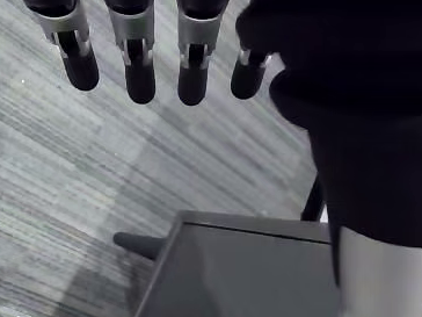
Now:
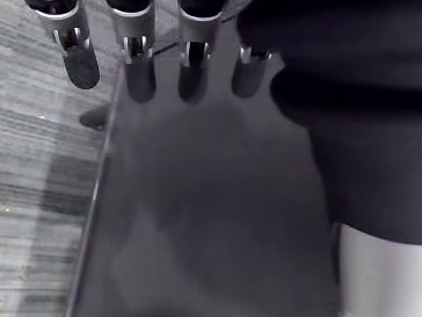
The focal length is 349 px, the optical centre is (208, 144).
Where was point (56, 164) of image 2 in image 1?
[79, 277]
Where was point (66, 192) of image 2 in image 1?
[80, 308]
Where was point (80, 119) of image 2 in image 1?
[115, 237]
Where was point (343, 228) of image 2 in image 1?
on the gripper
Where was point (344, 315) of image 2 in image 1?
on the gripper
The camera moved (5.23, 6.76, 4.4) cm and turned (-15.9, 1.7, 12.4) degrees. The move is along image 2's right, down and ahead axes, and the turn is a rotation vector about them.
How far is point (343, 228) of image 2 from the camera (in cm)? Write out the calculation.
In image 1: it moves with the camera, so can't triangulate
Estimated depth ≈ 7.3 cm
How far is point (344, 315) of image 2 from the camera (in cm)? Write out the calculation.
In image 1: it moves with the camera, so can't triangulate
Estimated depth ≈ 8.3 cm
